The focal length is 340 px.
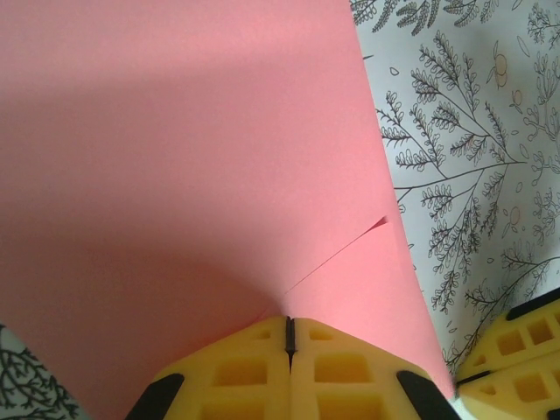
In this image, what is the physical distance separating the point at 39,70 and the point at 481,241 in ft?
0.53

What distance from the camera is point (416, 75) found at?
0.386 feet

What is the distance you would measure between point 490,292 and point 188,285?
14.1 centimetres

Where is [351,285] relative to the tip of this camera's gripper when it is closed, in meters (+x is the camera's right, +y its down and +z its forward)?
(0.020, -0.010, 0.015)

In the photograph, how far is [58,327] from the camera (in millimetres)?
67

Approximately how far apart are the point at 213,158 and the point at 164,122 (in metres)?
0.01

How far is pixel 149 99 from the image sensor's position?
7.3 centimetres

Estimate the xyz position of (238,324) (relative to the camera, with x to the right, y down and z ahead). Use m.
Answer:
(-0.012, 0.030, 0.089)

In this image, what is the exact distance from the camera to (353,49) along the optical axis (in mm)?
102

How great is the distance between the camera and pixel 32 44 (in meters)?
0.06

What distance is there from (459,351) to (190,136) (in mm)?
142

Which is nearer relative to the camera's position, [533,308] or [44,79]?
[44,79]

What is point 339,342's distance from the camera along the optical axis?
0.244ft

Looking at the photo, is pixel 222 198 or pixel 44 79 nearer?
pixel 44 79

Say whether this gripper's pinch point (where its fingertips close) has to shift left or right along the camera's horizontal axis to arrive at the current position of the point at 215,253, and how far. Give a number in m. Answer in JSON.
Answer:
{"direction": "left", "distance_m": 0.018}

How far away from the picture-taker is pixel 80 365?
0.07 m

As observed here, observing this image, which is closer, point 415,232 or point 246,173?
point 246,173

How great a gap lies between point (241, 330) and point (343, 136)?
0.202ft

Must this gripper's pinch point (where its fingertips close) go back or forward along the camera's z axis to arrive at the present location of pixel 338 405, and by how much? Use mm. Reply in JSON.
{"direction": "back", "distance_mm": 37}

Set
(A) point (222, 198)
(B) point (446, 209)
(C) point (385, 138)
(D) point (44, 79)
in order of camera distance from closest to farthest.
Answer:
(D) point (44, 79) < (A) point (222, 198) < (C) point (385, 138) < (B) point (446, 209)

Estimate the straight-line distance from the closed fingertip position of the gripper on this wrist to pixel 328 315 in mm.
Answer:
16

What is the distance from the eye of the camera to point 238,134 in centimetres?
8.4

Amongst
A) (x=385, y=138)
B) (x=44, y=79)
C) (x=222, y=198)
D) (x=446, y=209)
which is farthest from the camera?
(x=446, y=209)

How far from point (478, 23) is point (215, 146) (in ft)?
0.41

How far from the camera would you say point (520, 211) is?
0.17 m

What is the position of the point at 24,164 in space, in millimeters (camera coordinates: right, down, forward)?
(-48, -9, 62)

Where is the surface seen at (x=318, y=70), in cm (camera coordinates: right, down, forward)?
(1.0, -3.9, 9.5)
